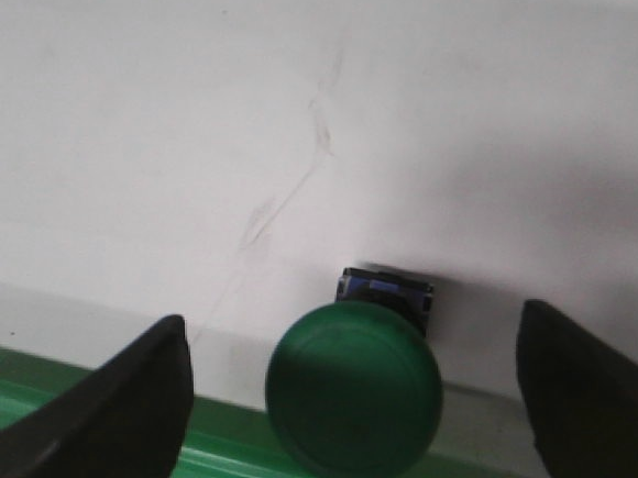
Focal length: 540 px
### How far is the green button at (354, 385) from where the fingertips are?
0.7 centimetres

